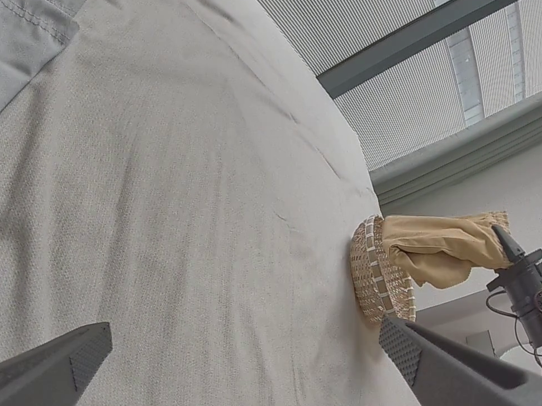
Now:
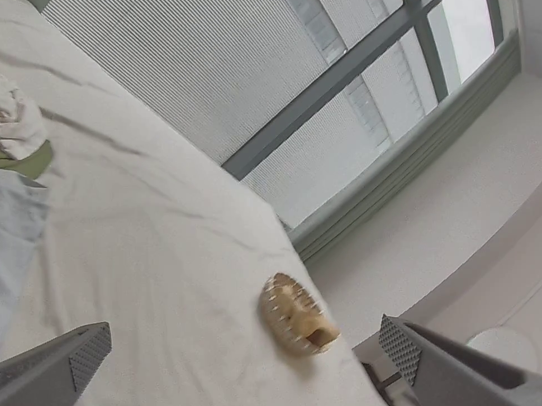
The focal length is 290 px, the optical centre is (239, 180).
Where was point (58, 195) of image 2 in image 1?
[103, 23]
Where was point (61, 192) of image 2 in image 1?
[108, 21]
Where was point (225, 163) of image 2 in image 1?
[320, 77]
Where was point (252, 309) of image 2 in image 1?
[339, 258]
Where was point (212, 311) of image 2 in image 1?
[296, 252]
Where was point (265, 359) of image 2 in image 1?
[344, 332]
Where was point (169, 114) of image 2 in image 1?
[268, 3]
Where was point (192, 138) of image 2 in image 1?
[289, 38]
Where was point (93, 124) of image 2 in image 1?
out of view
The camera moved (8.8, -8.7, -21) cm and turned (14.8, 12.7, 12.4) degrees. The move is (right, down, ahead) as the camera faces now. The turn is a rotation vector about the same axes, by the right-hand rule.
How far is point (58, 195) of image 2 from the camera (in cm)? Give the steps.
Match in image 1: (103, 23)
Lens distortion: too large to triangulate
Estimated depth ≈ 48.1 cm
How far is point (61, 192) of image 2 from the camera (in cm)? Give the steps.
Match in image 1: (108, 21)
Lens distortion: too large to triangulate
Estimated depth ≈ 49.1 cm
